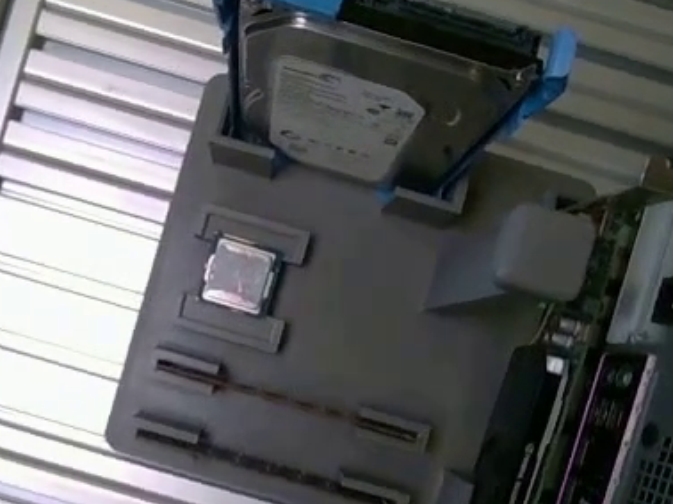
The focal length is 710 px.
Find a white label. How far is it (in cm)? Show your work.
Location: (339, 121)
Opposite edges: (273, 100), (405, 144)
Apparent span = √((405 − 273)² + (144 − 100)²) = 139 px
Physical span ≈ 5.9 cm
Distance = focal length × physical span / apparent span = 710 × 5.9 / 139 = 30.1 cm
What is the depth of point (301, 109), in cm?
29.2
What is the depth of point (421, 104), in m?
0.26
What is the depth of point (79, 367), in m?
0.38
